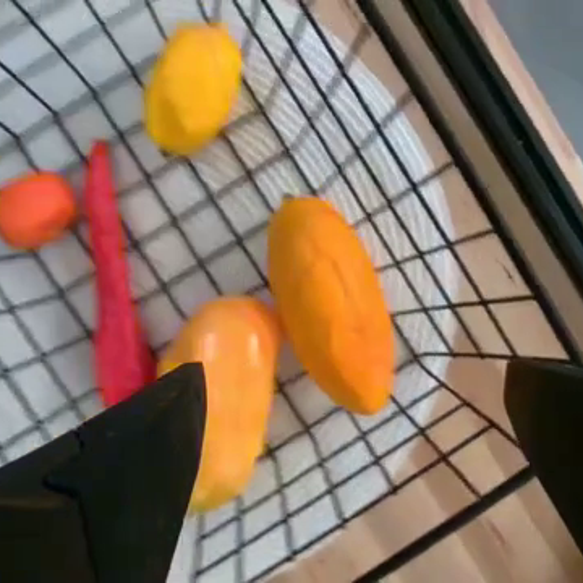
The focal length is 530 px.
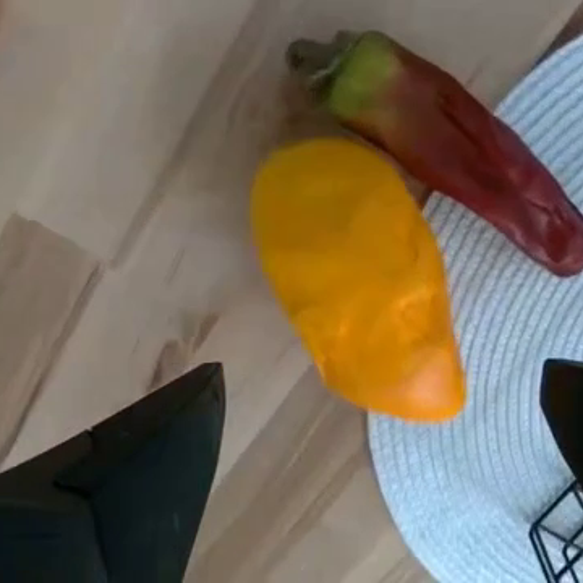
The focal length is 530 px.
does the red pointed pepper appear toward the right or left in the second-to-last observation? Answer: Left
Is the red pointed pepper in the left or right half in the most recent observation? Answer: Right
